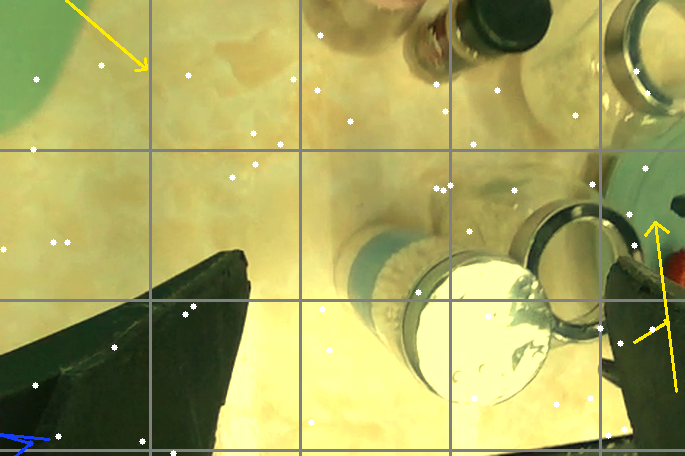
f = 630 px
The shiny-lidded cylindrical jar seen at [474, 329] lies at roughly 22.8 cm from the camera.
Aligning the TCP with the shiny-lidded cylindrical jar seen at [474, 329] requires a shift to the right.
